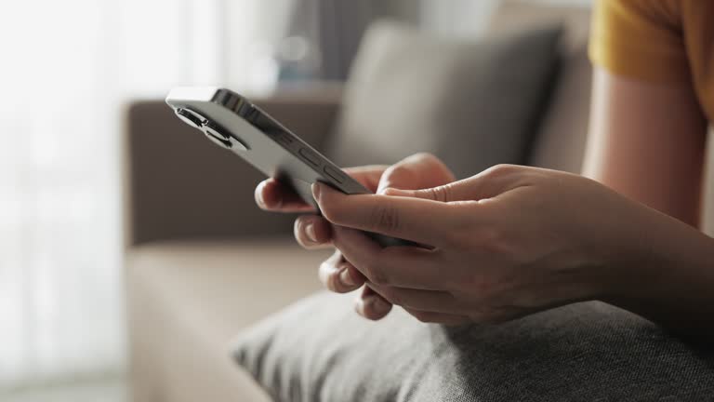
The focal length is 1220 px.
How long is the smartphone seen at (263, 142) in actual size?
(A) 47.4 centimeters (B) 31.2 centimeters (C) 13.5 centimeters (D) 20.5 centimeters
(C) 13.5 centimeters
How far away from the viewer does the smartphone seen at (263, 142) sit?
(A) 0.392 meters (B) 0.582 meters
(B) 0.582 meters
